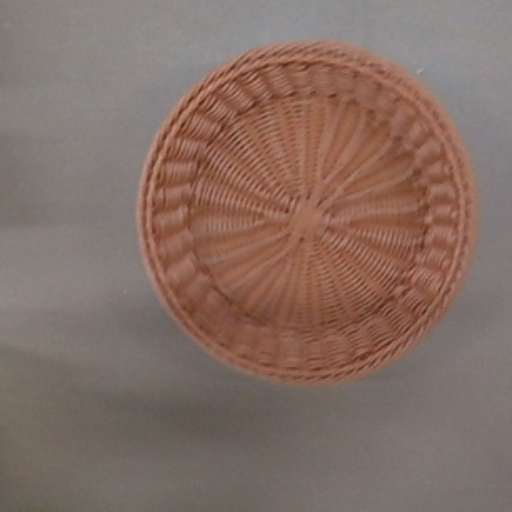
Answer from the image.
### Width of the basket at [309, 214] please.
28.8 cm

